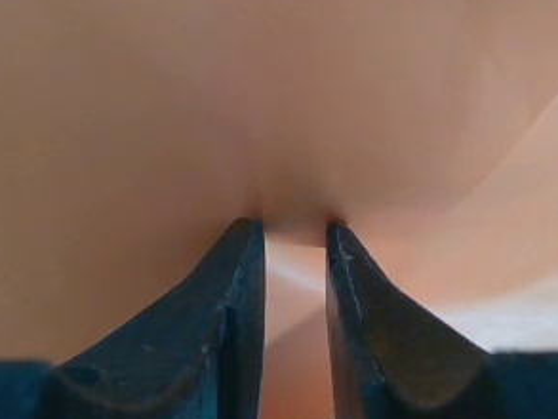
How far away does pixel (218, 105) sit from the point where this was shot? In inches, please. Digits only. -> 5.0
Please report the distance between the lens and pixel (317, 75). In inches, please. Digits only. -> 5.1
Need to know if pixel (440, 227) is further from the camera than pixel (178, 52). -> Yes
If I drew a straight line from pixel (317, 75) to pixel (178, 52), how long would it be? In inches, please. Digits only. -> 1.0
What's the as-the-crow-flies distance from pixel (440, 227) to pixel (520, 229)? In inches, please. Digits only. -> 0.8
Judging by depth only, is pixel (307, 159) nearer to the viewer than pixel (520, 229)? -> Yes
